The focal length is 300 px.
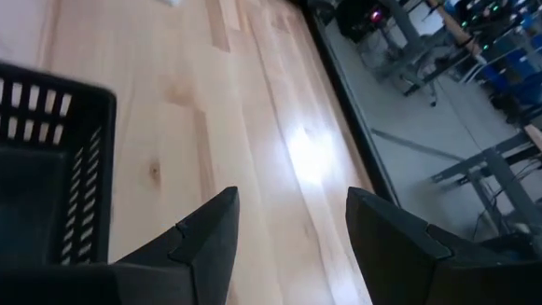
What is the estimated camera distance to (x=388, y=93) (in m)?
3.08

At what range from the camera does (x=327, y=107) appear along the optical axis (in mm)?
426

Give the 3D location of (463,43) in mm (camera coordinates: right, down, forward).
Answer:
(1768, -1003, 2761)

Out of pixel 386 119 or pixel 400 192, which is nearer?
pixel 400 192

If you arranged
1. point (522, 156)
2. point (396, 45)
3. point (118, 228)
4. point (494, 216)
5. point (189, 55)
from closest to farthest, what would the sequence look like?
point (118, 228) → point (189, 55) → point (522, 156) → point (494, 216) → point (396, 45)

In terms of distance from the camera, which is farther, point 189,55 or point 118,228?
point 189,55

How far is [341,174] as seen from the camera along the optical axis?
14.32 inches

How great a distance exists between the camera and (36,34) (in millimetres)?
215

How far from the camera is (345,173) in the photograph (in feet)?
1.22

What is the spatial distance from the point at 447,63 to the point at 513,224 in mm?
1703

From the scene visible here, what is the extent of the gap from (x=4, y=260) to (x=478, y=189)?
10.151ft

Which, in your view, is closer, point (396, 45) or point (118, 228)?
point (118, 228)

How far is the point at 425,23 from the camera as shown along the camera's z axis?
303.3cm

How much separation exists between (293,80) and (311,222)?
0.20 m

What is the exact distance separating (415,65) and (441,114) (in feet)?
3.04

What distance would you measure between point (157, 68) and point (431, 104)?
413.5 cm

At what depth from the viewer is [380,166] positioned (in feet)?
1.29

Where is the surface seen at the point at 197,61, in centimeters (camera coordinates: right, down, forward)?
(-7.5, -9.3, 30.7)

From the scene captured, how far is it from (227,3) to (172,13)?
0.11 m

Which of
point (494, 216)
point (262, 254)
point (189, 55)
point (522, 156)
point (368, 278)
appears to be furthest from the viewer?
point (494, 216)

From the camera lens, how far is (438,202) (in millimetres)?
2479

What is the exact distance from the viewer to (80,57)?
22.8 centimetres

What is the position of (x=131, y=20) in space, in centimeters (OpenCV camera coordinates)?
(-13.0, -12.3, 27.9)
